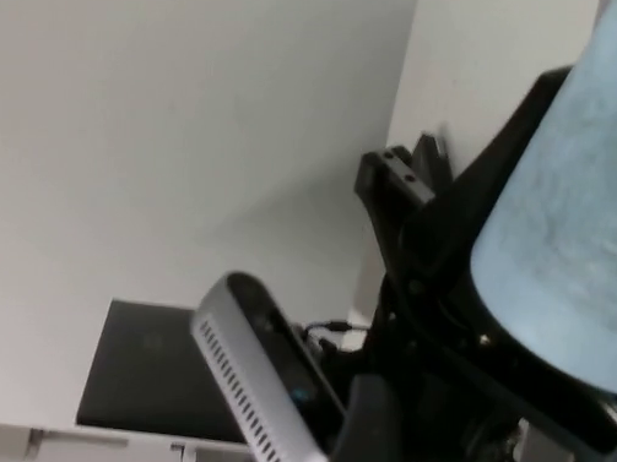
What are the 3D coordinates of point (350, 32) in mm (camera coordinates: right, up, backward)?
(77, 368, -1371)

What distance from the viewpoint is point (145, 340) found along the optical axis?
100.0cm

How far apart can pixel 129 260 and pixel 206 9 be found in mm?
492

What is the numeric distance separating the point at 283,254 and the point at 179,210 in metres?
0.224

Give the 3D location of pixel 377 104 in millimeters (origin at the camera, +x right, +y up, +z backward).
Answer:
(131, 242, -1419)

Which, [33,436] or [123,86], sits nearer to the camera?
[123,86]

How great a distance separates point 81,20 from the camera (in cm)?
128.8

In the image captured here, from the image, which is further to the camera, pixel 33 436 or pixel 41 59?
pixel 33 436

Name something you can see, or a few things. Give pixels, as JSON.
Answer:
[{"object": "cup", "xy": [597, 231]}]

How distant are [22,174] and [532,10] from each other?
36.68 inches

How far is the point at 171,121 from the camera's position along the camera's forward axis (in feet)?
4.465

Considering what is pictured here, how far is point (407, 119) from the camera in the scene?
118.0cm

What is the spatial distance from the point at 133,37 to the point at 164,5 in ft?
0.261

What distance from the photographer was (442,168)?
3.232ft

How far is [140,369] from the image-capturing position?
0.930 meters

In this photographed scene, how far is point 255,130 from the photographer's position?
4.570ft

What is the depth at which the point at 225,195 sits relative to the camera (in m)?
1.417
